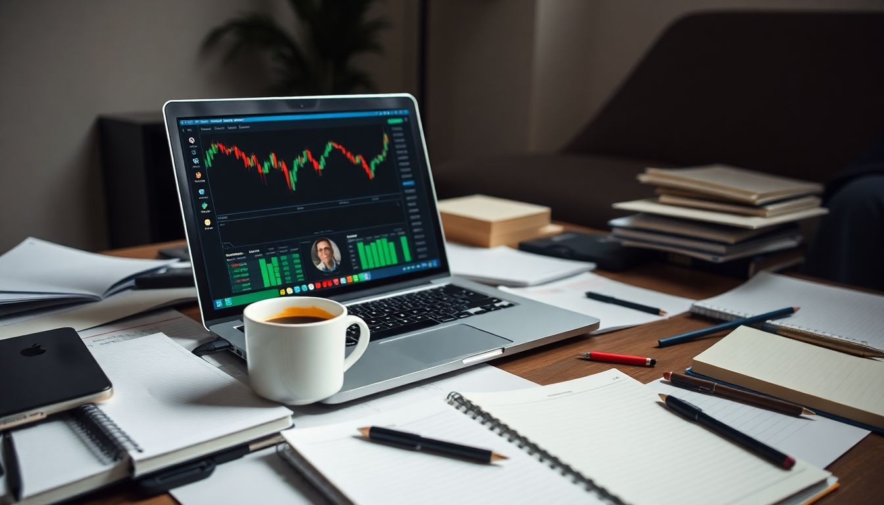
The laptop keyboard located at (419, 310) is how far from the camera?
Approximately 0.979 meters.
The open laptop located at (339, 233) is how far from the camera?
Approximately 1.008 meters.
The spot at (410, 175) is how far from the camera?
Approximately 1.080 meters.
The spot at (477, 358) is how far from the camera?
Approximately 0.882 meters.
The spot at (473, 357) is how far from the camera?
Approximately 0.880 meters.
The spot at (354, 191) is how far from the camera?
Approximately 1.030 meters.
